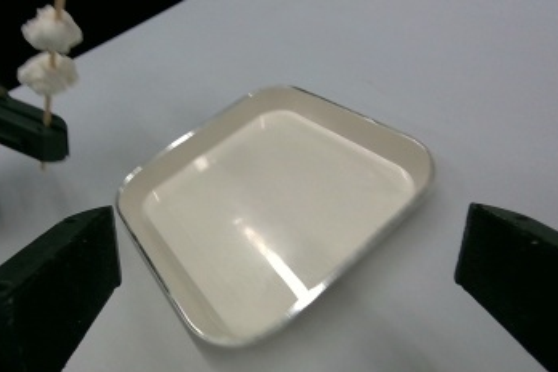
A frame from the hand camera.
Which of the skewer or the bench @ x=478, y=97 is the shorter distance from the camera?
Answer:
skewer
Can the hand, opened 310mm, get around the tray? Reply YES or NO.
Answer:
YES
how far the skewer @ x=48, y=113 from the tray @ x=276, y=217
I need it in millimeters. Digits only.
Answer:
139
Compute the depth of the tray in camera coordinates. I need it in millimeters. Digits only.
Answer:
198
